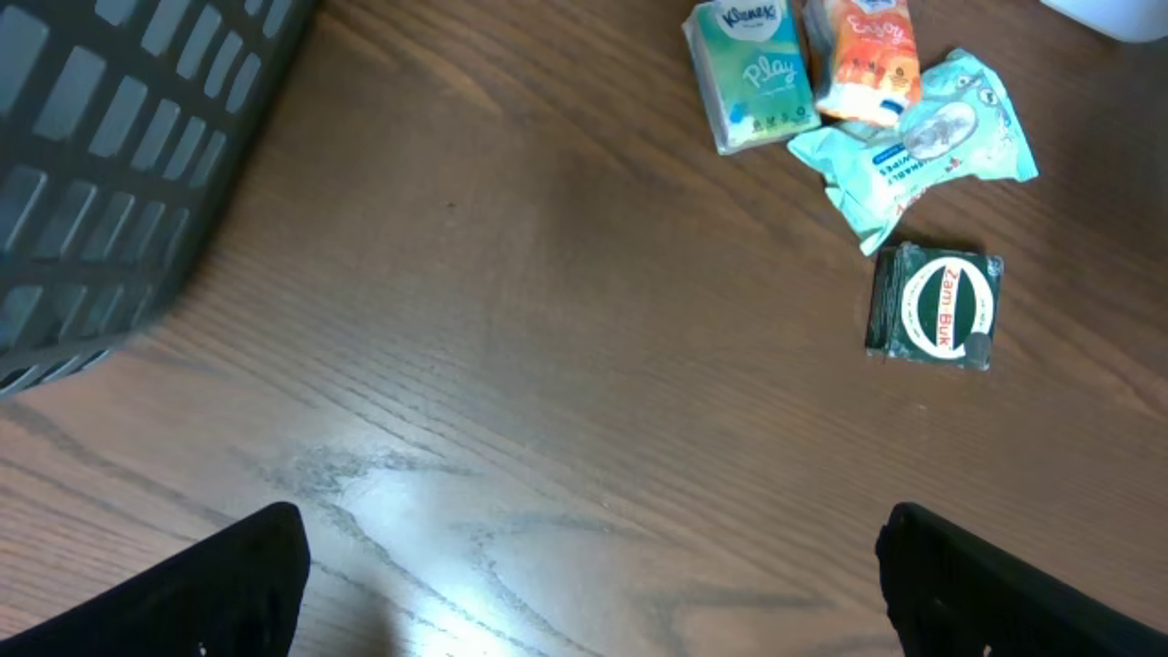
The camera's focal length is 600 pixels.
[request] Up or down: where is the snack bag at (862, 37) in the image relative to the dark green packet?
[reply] up
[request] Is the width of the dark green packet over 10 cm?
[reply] No
